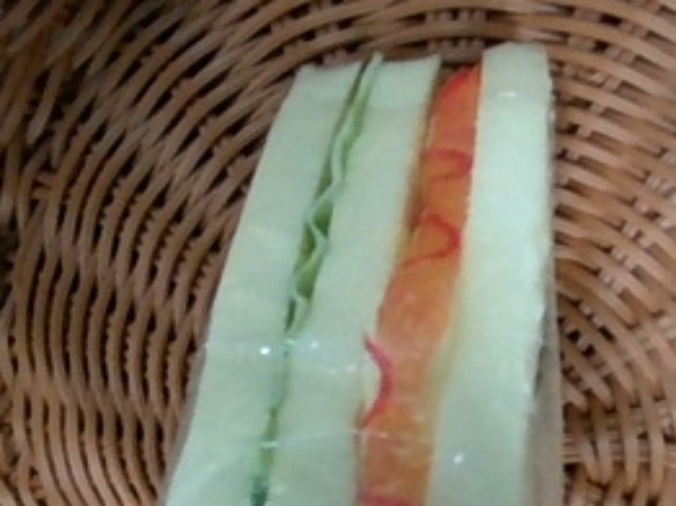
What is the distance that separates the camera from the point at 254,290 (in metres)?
0.159

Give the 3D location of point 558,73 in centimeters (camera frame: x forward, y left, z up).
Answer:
(19.3, -4.3, 3.5)

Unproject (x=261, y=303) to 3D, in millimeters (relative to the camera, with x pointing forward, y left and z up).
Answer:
(158, 12, -8)

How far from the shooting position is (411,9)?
0.197m

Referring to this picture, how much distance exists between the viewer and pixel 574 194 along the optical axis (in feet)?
0.640

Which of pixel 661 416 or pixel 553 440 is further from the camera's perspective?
pixel 661 416

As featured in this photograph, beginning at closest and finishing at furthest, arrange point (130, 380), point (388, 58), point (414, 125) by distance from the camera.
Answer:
1. point (414, 125)
2. point (388, 58)
3. point (130, 380)

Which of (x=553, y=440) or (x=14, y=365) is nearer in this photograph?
(x=553, y=440)

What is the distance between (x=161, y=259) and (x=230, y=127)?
32 mm

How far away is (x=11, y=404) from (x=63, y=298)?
27mm

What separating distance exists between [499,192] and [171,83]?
0.081 metres

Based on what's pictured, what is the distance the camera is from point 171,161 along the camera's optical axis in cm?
21.4

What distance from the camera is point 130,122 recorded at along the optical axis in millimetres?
215

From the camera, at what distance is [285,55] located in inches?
8.08

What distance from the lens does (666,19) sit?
7.26 inches

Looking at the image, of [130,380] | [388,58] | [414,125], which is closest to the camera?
[414,125]

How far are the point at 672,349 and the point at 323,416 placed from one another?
0.087 meters

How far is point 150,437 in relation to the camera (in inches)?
8.87

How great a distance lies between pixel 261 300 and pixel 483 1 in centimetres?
7.6

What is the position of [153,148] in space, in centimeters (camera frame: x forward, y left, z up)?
(21.5, 3.8, 2.1)

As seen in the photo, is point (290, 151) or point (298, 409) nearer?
point (298, 409)

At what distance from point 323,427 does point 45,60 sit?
4.19 inches

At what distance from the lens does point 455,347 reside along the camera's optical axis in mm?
147
